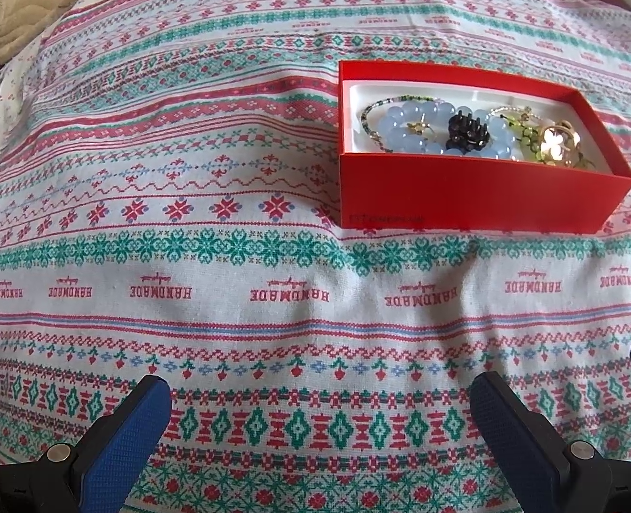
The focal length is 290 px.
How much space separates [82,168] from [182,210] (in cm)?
10.9

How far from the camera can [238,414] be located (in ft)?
0.481

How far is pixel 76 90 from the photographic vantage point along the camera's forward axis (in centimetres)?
30.6

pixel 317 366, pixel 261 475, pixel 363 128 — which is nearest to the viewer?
pixel 261 475

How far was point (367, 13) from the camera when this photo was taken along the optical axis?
1.058 ft

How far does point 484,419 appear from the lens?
0.301ft

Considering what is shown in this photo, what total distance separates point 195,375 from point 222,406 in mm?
21

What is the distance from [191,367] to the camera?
161mm

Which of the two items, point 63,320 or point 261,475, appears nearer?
point 261,475

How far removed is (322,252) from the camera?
0.184m

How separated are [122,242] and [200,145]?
0.273ft

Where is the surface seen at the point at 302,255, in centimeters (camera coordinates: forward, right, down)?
(18.4, -0.7, -0.1)

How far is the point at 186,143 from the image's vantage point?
223 millimetres

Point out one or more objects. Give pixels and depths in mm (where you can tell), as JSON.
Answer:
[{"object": "pale blue bead bracelet", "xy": [404, 131]}, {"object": "patterned bedspread", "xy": [226, 281], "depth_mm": 179}, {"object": "red box", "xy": [480, 196], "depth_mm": 168}]

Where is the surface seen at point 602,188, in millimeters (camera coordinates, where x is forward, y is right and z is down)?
(148, 164, -41)

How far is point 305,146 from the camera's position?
0.739ft

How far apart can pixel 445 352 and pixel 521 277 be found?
64 mm

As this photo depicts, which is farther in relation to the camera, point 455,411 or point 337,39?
point 337,39
